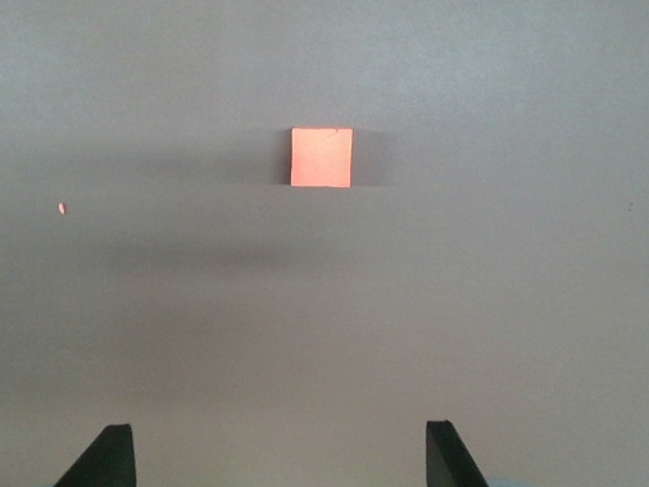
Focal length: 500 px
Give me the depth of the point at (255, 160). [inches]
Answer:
Roughly 22.6 in.
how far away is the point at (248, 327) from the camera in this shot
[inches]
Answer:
Its depth is about 24.9 in.
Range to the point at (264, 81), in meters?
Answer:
0.549 m or so.
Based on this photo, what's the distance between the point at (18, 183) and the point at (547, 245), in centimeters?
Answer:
Just about 63.7 cm.
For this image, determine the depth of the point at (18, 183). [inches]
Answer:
Approximately 23.2 in.
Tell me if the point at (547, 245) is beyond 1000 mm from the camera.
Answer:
No.
